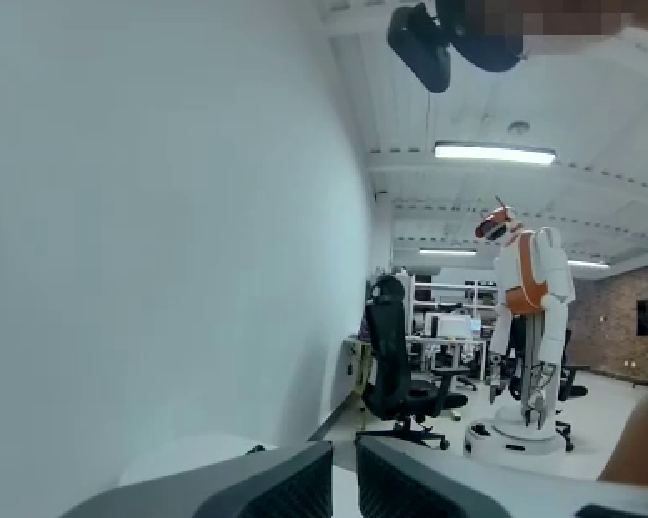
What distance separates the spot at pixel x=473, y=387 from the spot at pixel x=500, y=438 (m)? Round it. 2.60 metres
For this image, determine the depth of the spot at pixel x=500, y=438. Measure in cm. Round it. Maybe 80 centimetres.
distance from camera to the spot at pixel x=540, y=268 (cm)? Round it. 93 centimetres or so.
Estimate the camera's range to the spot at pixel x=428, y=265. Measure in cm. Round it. 441 centimetres.
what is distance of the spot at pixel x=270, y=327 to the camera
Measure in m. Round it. It's roughly 0.97 metres from the lens.
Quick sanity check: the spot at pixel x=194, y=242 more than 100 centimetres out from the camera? no
